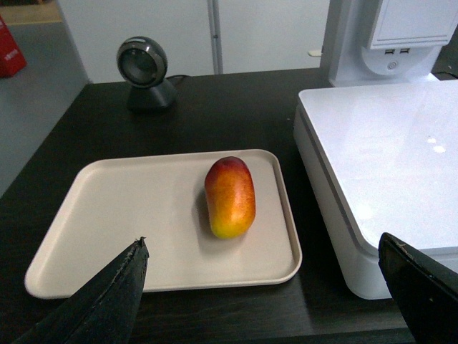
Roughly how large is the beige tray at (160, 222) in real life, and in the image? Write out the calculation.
Real size ≈ 30.1 cm
Endpoints: (49, 230), (291, 214)
Apparent size = sqrt((291 - 49)^2 + (230 - 214)^2) = 243 px
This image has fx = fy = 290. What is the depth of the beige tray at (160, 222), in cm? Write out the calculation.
Depth = focal length * real size / apparent size = 290 * 30.1 / 243 = 35.9 cm
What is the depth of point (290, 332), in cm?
26.7
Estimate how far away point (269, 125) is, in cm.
52.0
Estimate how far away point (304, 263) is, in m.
0.316
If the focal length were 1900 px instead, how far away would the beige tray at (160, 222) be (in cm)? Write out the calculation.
Depth = focal length * real size / apparent size = 1900 * 30.1 / 243 = 235.3 cm
